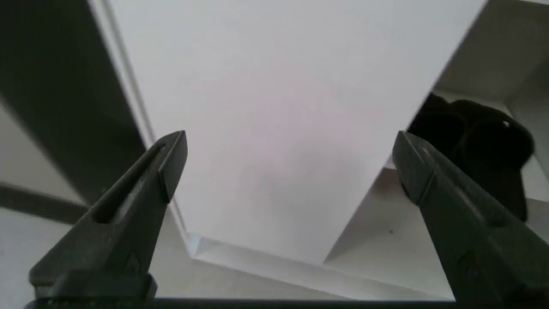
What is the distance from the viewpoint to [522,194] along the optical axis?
0.339 metres

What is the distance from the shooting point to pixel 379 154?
0.260 meters

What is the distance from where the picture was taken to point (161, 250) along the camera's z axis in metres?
0.666

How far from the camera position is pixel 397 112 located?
8.95 inches

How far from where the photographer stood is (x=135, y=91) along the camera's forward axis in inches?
10.15

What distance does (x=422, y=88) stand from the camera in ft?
0.692

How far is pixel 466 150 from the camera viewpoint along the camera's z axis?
36.9cm

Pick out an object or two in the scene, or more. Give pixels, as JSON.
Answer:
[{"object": "closed door", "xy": [283, 86]}]

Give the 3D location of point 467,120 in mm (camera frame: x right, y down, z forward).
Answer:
(261, -45, 373)

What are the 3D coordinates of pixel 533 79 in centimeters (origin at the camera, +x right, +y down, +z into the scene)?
(40.5, -11.6, 43.3)

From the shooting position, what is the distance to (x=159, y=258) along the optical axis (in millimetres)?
653
